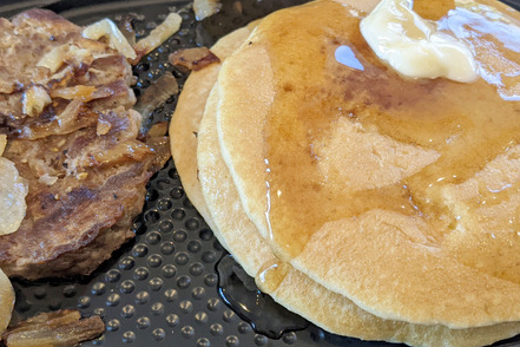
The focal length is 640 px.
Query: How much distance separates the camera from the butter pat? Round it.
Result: That's 20cm.
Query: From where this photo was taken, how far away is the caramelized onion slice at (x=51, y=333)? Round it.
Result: About 18cm.
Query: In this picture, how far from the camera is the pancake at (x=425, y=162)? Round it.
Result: Its depth is about 19cm.
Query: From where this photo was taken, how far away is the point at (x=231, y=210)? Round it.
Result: The camera is 19cm from the point at (x=231, y=210).
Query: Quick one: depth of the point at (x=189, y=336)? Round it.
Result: It's roughly 18cm from the lens.
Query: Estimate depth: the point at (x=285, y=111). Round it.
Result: Estimated at 19cm.
